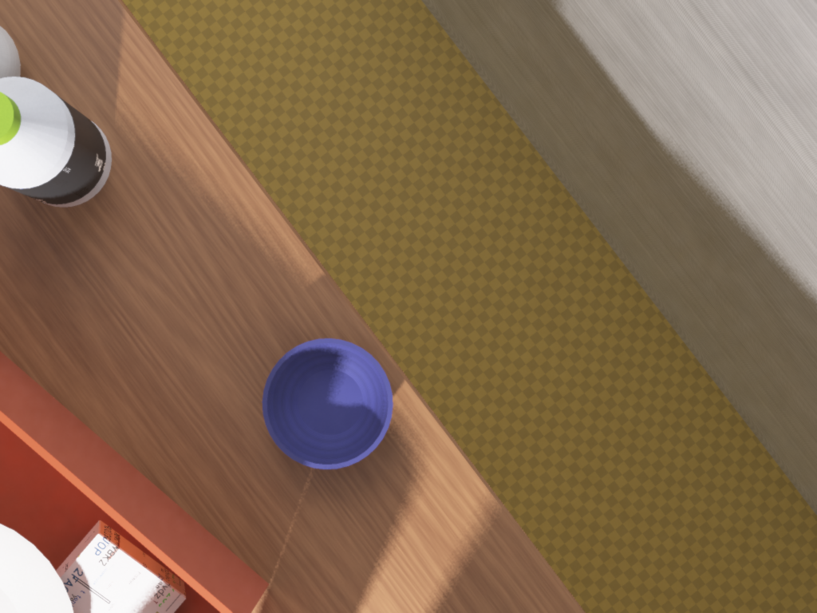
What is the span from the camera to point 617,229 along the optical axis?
143.7 centimetres

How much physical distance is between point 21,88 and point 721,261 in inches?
26.48

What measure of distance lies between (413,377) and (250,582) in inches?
29.95

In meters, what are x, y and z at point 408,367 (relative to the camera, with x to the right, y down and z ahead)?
(0.000, 0.076, 1.530)

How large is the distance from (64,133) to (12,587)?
11.01 inches

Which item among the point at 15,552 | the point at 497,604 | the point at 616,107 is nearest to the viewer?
the point at 15,552

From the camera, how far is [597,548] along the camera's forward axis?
1.520m

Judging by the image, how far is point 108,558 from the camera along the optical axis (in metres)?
0.769

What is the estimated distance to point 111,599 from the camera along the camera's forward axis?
77.3 centimetres

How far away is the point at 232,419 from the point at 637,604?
85.7 centimetres

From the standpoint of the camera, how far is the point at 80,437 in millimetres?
780

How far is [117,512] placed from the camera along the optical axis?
696 millimetres

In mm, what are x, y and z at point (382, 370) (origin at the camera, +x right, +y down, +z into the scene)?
(-17, 41, 787)

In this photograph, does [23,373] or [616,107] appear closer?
[23,373]

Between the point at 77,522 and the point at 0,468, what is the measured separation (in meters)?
0.062

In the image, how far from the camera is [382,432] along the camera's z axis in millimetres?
785

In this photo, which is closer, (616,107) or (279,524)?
(279,524)

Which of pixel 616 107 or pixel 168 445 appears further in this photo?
pixel 616 107

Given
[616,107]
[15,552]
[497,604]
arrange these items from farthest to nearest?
[616,107] → [497,604] → [15,552]

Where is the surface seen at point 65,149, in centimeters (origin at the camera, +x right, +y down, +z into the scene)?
(-20.0, -9.2, 72.1)

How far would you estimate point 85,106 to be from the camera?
0.826m

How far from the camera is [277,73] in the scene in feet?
5.071

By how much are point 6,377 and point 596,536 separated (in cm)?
92.2
